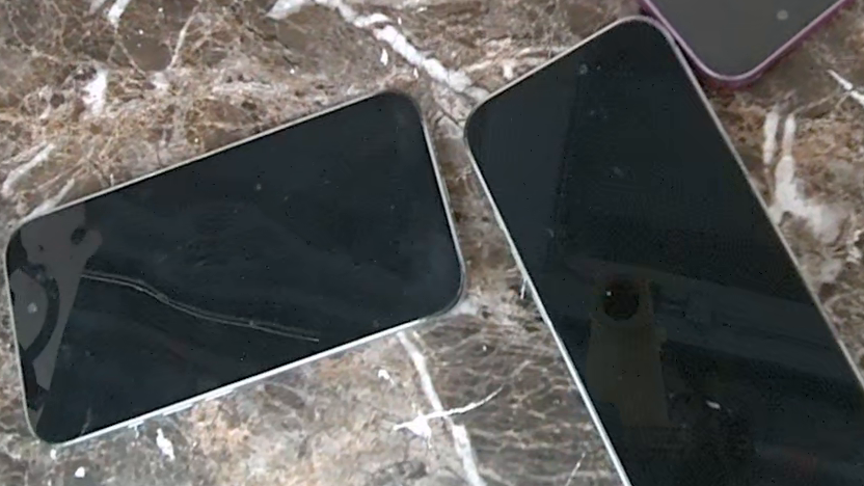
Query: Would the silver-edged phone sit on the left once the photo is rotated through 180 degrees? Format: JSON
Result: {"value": "no"}
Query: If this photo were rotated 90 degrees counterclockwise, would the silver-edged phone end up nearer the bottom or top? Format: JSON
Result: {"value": "bottom"}
